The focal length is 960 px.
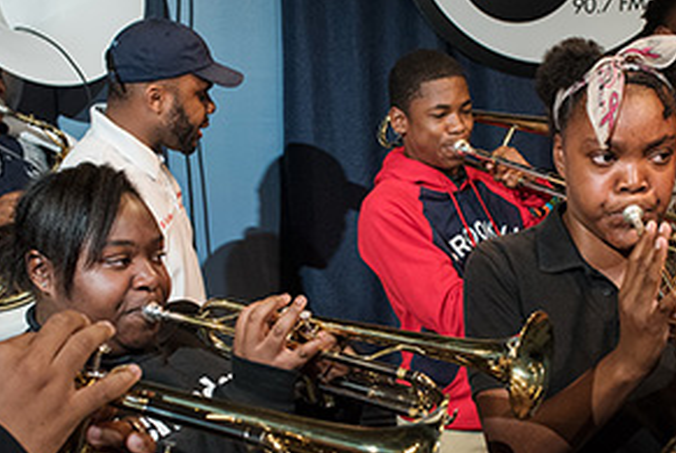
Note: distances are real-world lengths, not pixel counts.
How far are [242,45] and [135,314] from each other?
2575 mm

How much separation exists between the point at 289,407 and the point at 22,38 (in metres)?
2.35

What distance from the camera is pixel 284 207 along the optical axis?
4.54m

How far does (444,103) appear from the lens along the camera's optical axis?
3.58 m

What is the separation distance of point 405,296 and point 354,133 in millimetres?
1346

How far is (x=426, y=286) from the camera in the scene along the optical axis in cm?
314

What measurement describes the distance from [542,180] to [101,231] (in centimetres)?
169

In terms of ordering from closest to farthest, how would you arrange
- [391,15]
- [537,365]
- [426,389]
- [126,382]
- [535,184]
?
[126,382] → [537,365] → [426,389] → [535,184] → [391,15]

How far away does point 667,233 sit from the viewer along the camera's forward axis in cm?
192

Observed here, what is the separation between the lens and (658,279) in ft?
6.01

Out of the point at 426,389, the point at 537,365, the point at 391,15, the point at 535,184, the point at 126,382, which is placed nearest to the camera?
the point at 126,382

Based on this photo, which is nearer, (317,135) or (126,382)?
(126,382)

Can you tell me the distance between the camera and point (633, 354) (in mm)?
1814

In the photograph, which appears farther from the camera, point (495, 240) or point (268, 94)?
point (268, 94)

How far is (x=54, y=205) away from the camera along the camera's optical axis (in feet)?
7.19

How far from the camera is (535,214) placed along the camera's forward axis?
360 centimetres

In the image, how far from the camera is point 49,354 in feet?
4.69

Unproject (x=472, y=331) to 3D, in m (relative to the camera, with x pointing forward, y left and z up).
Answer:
(2.13, -0.30, -0.23)

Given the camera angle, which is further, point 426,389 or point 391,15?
point 391,15

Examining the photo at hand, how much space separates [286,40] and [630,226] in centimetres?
257

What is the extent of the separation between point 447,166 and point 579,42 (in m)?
0.69

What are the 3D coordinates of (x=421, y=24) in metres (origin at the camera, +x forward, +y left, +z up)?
(4.41, -0.38, 0.92)

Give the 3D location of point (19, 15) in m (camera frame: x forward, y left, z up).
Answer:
(3.88, 1.25, 0.83)
